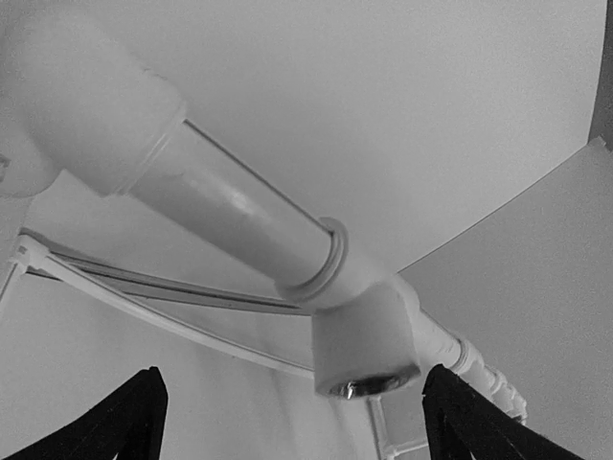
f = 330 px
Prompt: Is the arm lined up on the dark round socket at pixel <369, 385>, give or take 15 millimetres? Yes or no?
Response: no

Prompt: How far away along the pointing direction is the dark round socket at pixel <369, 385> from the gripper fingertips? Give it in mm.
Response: ~10 millimetres

